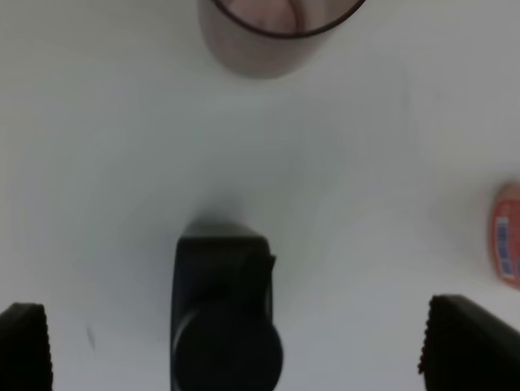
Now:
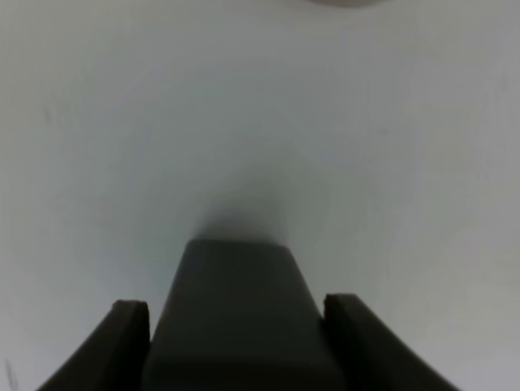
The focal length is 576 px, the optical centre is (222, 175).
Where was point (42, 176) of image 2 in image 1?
[120, 206]
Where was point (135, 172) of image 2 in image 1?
[173, 197]
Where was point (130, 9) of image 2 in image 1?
[162, 108]
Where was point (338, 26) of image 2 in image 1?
[277, 104]
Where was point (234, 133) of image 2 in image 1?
[227, 169]
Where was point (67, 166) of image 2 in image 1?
[134, 198]
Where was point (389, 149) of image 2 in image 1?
[315, 168]
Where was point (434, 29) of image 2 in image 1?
[329, 100]
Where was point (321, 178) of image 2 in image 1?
[279, 189]
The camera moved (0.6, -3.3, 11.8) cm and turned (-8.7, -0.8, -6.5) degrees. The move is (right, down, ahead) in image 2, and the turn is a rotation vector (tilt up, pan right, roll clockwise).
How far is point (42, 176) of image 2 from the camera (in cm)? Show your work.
Same point in image 1: (120, 206)
Lens distortion: small
With the camera's turn undone = (120, 206) rotated by (8.7, 0.8, 6.5) degrees = (130, 107)
Disparity in x = 130 − 42 = 88 px
Pixels from centre = 130 − 222 = -92 px
Depth = (focal length × move right − pixels from centre × move ahead) / disparity = (576 × 0.6 − (-92) × 11.8) / 88 = (345.6 − (-1085.6)) / 88 = 1431.2 / 88 = 16.3 cm
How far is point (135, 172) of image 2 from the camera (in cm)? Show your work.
Same point in image 1: (173, 197)
Lens distortion: small
With the camera's turn undone = (173, 197) rotated by (8.7, 0.8, 6.5) degrees = (184, 104)
Disparity in y = 104 − 172 = -68 px
Pixels from centre = 104 − 175 = -71 px
Depth = (focal length × move down − pixels from centre × move ahead) / disparity = (576 × (-3.3) − (-71) × 11.8) / (-68) = (-1900.8 − (-837.8)) / (-68) = -1063 / (-68) = 15.6 cm
